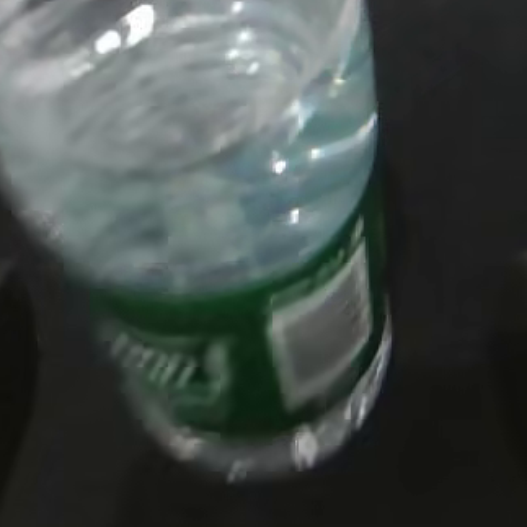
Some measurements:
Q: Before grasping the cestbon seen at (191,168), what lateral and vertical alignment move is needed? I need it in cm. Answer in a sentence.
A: Move 1.0cm to the left and 2.9cm up to align with the cestbon seen at (191,168).
